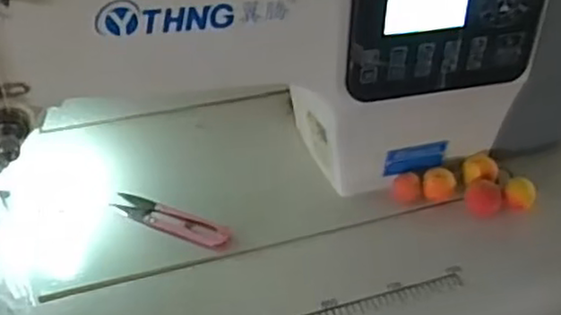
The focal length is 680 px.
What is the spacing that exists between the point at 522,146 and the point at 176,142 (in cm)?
33.1

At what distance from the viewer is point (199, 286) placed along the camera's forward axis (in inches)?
19.40

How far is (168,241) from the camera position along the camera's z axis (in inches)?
20.66

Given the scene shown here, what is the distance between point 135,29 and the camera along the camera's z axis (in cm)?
41.4

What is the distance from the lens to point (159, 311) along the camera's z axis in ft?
1.57

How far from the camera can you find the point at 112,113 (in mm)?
628

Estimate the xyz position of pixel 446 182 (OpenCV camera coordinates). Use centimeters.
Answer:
(13.8, 2.0, 55.6)

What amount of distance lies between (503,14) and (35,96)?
1.042 feet

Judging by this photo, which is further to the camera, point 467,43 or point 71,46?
point 467,43

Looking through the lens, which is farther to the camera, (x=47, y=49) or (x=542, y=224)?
(x=542, y=224)

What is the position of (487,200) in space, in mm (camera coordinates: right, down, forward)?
(168, 35, 545)

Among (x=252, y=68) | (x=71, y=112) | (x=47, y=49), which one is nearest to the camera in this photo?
(x=47, y=49)

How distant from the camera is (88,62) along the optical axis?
0.42 meters

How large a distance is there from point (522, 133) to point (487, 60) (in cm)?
18.5

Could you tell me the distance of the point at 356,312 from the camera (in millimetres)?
486

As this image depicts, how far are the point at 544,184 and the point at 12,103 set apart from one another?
0.48 m

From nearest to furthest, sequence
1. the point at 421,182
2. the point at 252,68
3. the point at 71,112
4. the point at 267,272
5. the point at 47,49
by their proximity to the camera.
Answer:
the point at 47,49
the point at 252,68
the point at 267,272
the point at 421,182
the point at 71,112

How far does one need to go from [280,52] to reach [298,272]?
166mm

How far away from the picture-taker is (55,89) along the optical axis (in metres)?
0.43

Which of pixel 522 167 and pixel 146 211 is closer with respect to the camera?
pixel 146 211

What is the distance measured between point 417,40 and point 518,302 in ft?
0.81

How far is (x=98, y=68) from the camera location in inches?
16.89

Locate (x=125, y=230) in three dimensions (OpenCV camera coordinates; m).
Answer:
(-0.118, 0.056, 0.530)
